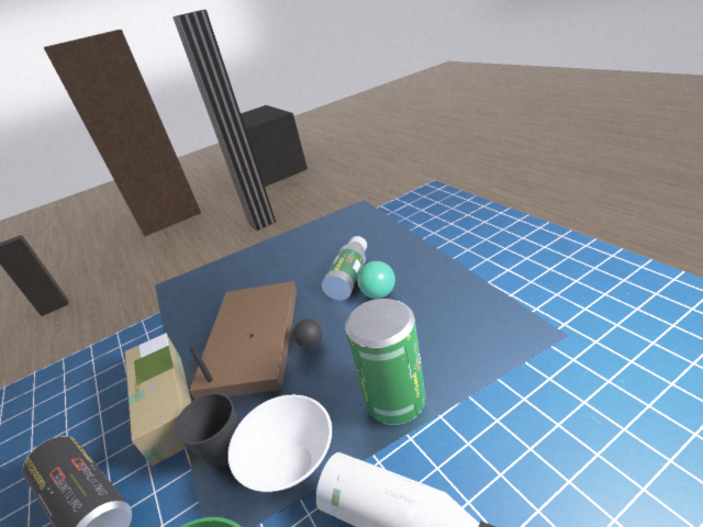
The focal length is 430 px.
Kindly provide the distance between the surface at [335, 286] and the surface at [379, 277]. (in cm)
7
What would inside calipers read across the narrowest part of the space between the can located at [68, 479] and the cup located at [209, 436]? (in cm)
7
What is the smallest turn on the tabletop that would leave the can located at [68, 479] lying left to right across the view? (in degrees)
39
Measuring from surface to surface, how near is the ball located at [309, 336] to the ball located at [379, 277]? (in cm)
8
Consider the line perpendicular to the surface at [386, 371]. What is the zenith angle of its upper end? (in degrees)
90
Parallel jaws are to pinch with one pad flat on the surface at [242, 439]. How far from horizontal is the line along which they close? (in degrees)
30
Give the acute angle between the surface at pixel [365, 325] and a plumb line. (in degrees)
90
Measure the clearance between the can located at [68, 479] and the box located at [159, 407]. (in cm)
4
